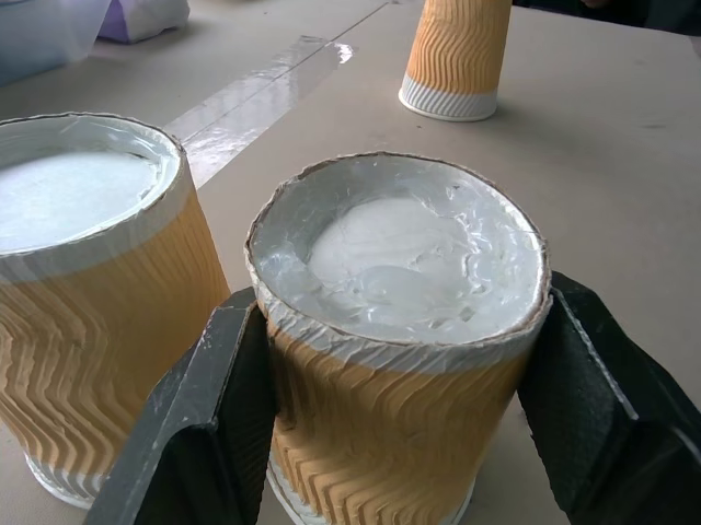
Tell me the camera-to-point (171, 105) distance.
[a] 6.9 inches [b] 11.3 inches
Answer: [b] 11.3 inches
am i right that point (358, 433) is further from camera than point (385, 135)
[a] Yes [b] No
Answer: [b] No
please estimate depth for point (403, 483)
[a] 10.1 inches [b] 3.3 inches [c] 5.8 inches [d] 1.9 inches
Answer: [b] 3.3 inches
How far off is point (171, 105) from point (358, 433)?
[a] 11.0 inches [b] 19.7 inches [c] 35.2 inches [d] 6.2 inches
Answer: [a] 11.0 inches
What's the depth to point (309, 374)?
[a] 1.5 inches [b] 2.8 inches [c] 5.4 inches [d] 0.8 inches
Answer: [b] 2.8 inches
